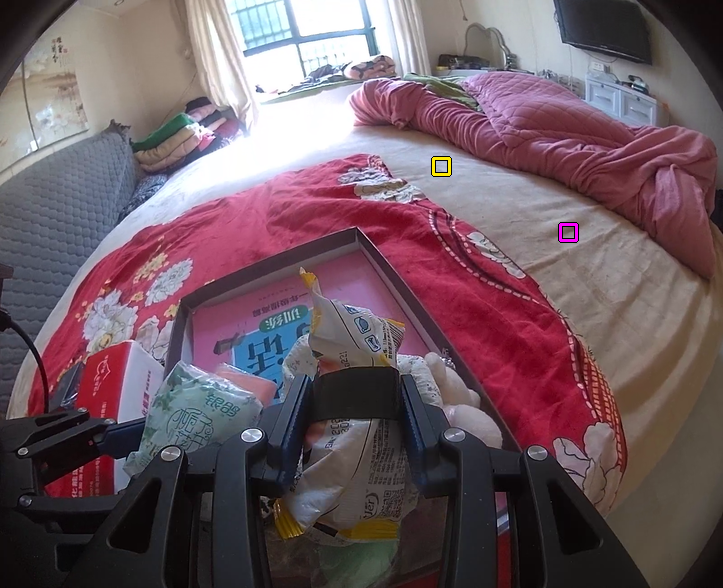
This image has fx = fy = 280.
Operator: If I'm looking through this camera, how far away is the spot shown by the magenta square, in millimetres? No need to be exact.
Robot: 281 mm
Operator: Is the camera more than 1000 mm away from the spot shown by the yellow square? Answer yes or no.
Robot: No
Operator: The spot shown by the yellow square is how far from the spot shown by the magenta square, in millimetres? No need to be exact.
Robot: 305 mm
